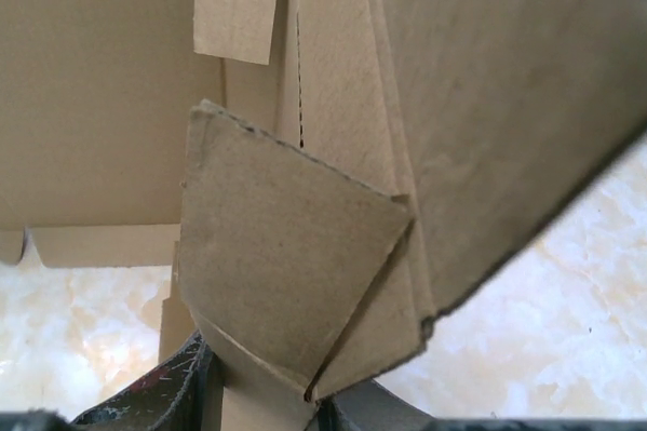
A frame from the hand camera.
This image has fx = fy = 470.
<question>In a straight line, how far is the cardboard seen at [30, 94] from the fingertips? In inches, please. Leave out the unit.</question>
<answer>6.0</answer>
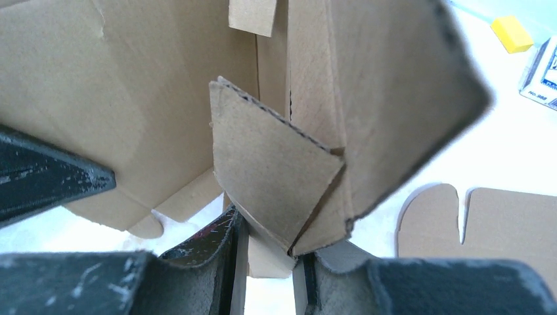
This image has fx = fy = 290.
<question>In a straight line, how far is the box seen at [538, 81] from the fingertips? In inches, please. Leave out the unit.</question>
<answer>14.0</answer>
